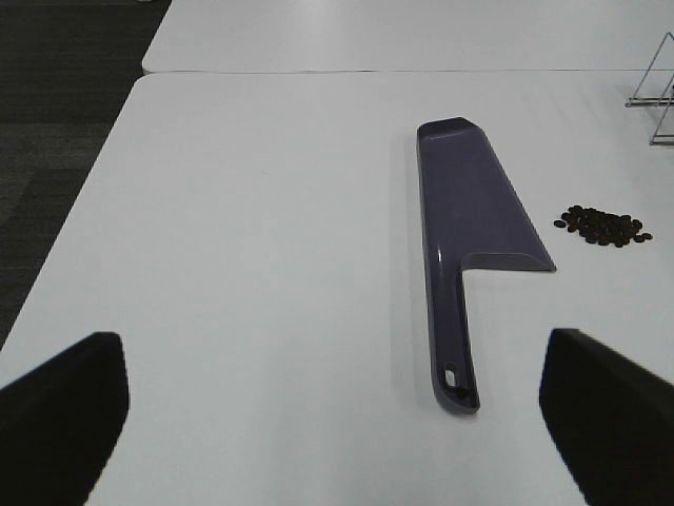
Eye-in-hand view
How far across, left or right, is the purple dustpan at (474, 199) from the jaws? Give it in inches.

right: 5.5 inches

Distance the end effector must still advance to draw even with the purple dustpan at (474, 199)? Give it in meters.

0.380 meters

